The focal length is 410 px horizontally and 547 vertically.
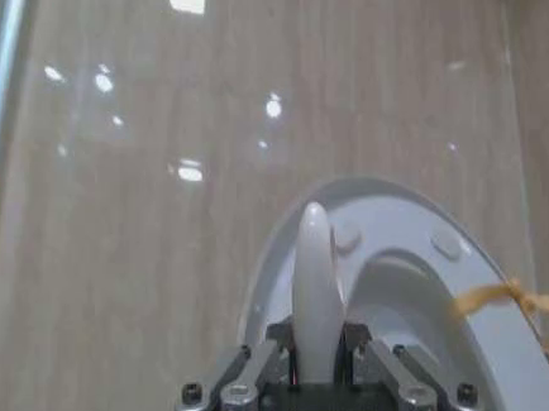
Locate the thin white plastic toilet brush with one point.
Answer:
(315,278)

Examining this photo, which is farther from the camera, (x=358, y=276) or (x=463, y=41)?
(x=463, y=41)

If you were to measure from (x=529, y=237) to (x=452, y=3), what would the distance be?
18.56 inches

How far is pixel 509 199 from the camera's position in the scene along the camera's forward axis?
888 millimetres

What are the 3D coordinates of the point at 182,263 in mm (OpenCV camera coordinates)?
(-164, 78, 739)

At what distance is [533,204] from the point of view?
0.90m

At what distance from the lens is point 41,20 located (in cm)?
82.7

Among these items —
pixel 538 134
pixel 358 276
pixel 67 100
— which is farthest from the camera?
pixel 538 134

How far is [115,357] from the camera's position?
675mm

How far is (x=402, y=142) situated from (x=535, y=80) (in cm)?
36.9

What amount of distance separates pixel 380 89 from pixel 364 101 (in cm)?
4.9

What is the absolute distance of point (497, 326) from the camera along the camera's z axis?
0.45m

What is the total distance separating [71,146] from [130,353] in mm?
310

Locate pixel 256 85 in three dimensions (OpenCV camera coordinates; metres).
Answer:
(-0.040, -0.188, 0.866)

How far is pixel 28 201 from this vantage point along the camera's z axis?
0.73 m

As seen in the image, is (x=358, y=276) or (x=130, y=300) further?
(x=130, y=300)

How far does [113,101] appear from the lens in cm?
81.0

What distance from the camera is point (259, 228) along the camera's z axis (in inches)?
30.77
